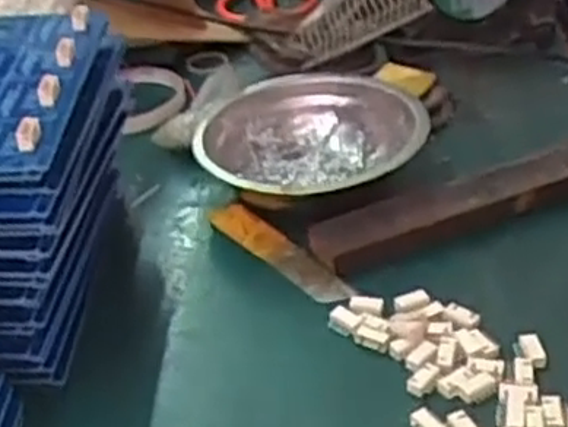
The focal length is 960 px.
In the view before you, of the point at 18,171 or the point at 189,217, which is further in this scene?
the point at 189,217

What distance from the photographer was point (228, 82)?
1.836 ft

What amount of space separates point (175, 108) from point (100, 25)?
128 mm

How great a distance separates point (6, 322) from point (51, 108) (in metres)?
0.094

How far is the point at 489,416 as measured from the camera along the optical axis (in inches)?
15.52

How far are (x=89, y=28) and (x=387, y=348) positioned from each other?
0.728 feet

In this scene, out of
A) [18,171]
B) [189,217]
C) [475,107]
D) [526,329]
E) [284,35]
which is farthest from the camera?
[284,35]

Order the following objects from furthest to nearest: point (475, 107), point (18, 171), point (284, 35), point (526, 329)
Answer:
point (284, 35) > point (475, 107) > point (526, 329) > point (18, 171)

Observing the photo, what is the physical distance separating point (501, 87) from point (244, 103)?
18.4 cm

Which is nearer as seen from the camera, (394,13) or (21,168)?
(21,168)

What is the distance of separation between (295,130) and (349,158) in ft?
0.128

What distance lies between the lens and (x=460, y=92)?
634 millimetres

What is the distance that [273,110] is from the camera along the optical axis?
0.577 metres

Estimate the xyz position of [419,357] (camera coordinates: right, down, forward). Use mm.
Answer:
(59, 63, 419)

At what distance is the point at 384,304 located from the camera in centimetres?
45.2

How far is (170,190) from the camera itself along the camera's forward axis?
0.563m

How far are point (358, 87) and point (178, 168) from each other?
0.120m

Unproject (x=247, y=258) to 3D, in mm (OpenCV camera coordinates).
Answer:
(-19, 23, 503)

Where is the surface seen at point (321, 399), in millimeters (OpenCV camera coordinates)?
(16, 80, 411)

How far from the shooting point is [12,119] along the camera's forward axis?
1.319 ft

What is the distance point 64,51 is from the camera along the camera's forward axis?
45.3 cm

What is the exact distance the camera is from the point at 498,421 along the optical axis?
1.276 feet
